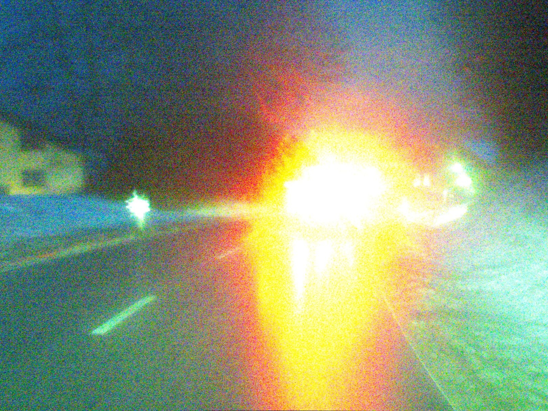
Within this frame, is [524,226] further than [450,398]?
Yes

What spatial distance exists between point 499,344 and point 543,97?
90.7 feet

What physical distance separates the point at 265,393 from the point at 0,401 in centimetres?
191

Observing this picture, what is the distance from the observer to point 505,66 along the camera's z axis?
36.0 meters

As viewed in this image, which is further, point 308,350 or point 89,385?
point 308,350

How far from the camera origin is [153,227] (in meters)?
34.6

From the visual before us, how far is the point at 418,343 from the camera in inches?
454

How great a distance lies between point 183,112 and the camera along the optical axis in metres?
52.9

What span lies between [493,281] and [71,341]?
8068 mm

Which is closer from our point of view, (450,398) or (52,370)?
(450,398)

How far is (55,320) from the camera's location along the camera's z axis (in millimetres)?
12761

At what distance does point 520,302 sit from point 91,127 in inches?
1778

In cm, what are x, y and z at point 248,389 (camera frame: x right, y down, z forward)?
(-19, 135, 865)

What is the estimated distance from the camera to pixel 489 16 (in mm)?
37093

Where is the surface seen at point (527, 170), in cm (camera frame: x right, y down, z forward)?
(683, -95, 3159)

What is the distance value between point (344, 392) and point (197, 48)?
45541 millimetres

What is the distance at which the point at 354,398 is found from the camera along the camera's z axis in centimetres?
844

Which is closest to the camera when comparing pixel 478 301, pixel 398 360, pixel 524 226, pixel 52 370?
pixel 52 370

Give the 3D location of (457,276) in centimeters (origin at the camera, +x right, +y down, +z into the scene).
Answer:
(300, 116, 1920)

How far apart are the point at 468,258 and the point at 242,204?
128 ft

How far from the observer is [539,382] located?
854 cm

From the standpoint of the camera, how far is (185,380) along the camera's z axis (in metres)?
9.19

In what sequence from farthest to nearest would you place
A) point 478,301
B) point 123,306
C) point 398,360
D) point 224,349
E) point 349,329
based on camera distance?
point 478,301, point 123,306, point 349,329, point 224,349, point 398,360
